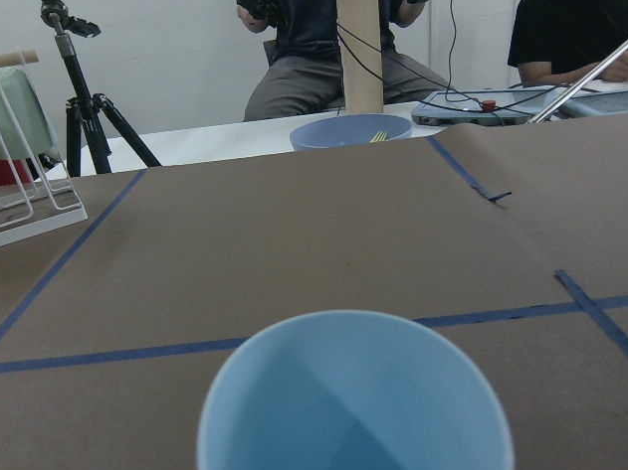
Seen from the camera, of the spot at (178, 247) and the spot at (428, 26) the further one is the spot at (428, 26).
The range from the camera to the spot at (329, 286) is 34.3 cm.
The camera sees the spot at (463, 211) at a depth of 42.8 cm.
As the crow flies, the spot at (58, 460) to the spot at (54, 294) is 17.9 cm.
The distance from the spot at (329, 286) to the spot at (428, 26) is 234.0 cm.
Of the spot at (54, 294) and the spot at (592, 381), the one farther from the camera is the spot at (54, 294).
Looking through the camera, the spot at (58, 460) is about 23.2 cm away.
